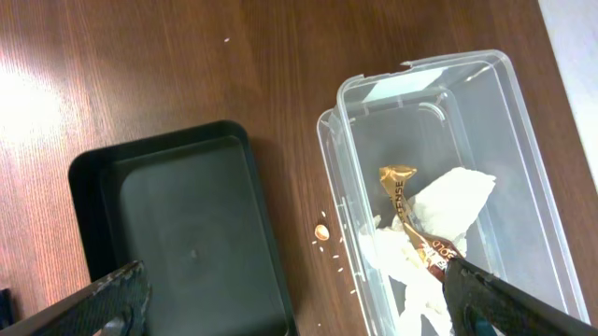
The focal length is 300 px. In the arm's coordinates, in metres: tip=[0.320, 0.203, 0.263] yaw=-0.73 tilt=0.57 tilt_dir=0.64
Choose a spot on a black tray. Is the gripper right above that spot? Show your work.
Black tray: pixel (166, 190)
Where the gripper would land: (270, 220)
Gap right in the image ≈ -0.120 m
Gap up in the image ≈ 0.034 m
Image right, in the arm's axes = (cos(yaw), sin(yaw)) = (cos(-0.73), sin(-0.73)) = (0.745, -0.667)
Image up, in the arm's axes = (-sin(yaw), cos(yaw)) = (0.667, 0.745)
Move = gap right × image right + gap up × image up = -0.120 × (0.745, -0.667) + 0.034 × (0.667, 0.745) = (-0.067, 0.105) m
Goal = tip + move = (0.320, 0.203) + (-0.067, 0.105) = (0.253, 0.308) m
Length of the move = √((-0.067)² + 0.105²) = 0.125 m
Lined up (within 0.02 m)? 0.125 ≥ 0.02, so no
